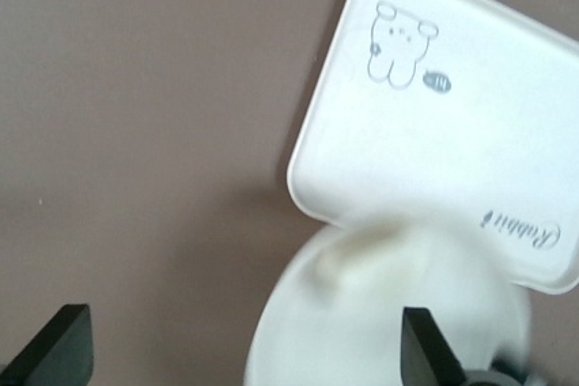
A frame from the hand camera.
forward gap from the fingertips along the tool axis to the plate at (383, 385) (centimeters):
12.2
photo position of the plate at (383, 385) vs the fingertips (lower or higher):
lower
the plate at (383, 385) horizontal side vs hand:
right
